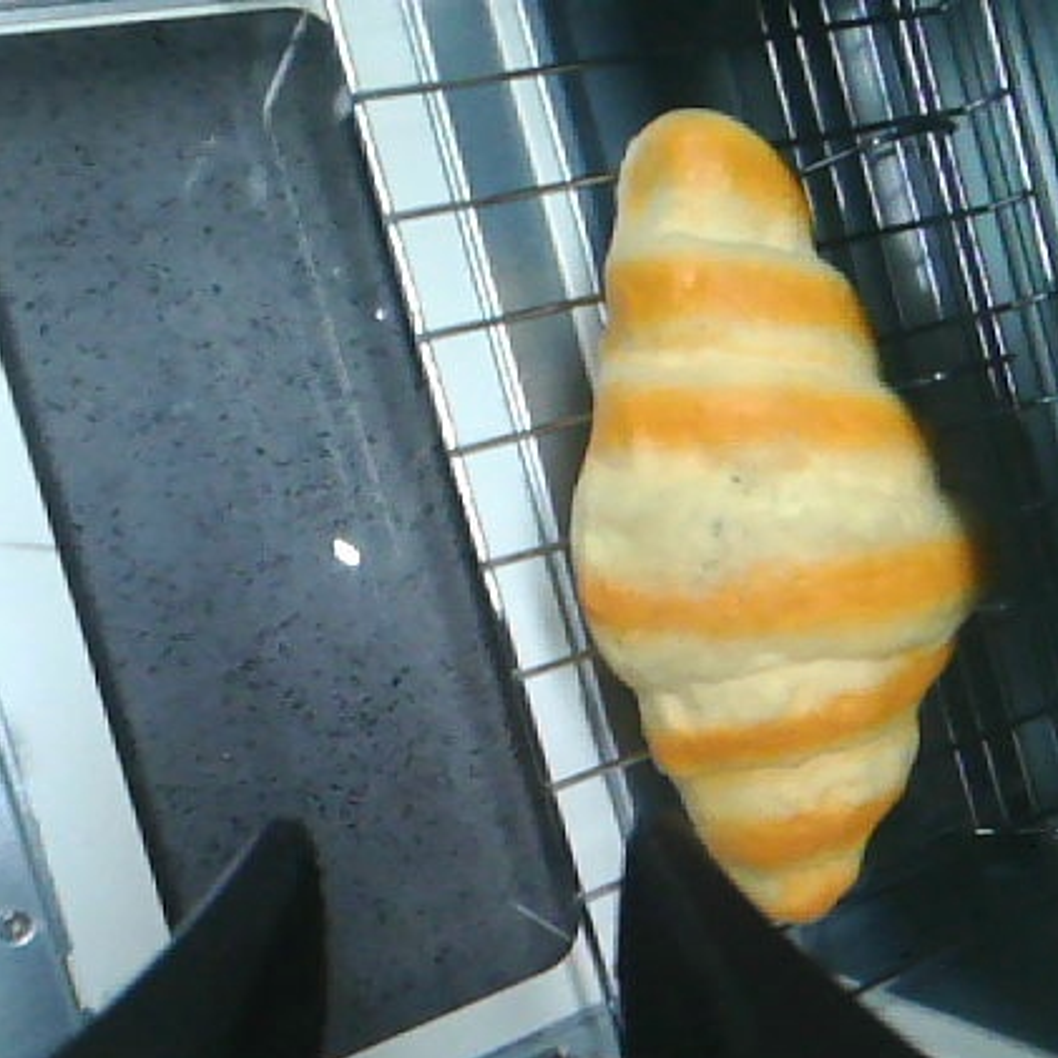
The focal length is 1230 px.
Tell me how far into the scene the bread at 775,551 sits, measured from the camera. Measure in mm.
I'd estimate 209 millimeters.
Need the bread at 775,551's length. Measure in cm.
I'd say 11.8 centimeters.
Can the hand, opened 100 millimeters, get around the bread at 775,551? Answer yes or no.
Yes
